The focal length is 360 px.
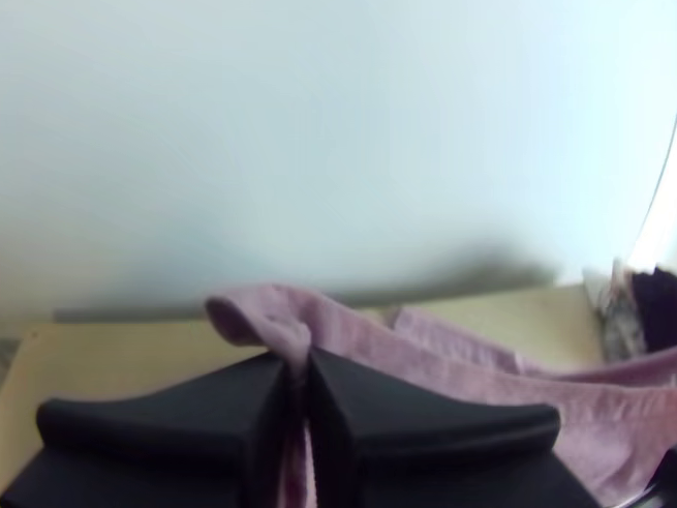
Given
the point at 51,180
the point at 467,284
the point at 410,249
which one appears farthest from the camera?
the point at 467,284

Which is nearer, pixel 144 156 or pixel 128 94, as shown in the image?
pixel 128 94

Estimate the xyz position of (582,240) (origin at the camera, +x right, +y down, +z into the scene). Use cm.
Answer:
(63.2, -3.8, 76.2)

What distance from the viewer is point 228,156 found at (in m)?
0.48

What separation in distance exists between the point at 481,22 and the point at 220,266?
590 mm

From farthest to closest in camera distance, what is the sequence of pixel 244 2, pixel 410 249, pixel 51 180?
1. pixel 410 249
2. pixel 51 180
3. pixel 244 2

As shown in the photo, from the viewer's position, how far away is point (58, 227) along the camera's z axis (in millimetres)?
465

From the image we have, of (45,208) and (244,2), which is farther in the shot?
(45,208)

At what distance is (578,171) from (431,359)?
546mm

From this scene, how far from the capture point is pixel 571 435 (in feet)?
1.15

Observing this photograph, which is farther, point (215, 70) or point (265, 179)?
point (265, 179)

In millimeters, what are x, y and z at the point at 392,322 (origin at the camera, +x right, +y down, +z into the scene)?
(81, 101, 521)

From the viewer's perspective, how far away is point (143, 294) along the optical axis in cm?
57.9

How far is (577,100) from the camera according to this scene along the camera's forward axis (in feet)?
1.76

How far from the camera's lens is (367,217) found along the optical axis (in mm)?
594

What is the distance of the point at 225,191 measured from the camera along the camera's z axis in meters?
0.51

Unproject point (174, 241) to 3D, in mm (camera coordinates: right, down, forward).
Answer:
(-265, -21, 535)

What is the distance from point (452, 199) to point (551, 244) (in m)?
0.34

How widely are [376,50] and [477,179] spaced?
28.8cm

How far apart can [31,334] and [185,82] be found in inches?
18.22

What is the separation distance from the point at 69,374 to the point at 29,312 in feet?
1.11

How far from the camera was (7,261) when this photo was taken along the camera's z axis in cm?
46.5

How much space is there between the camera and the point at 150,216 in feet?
1.65
